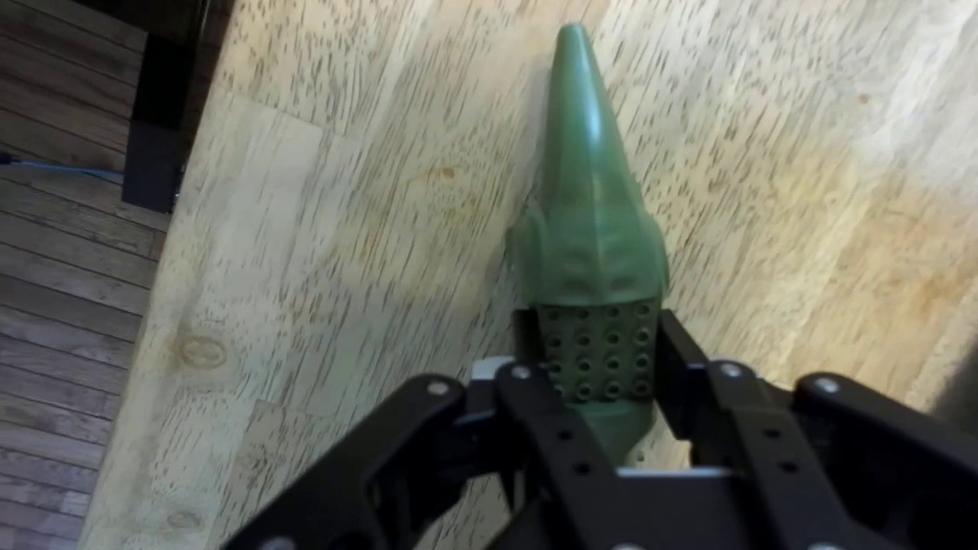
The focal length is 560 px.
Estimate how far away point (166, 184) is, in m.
0.919
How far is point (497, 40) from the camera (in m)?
0.183
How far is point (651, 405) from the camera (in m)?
0.160
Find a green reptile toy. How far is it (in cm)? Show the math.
Pixel: (585, 247)
Edge pixels: (516, 273), (655, 222)
Apparent span = sqrt((655 - 516)^2 + (273 - 222)^2) = 148 px
True span ≈ 4.1 cm
Depth = focal length * true span / apparent span = 560 * 4.1 / 148 = 15.5 cm
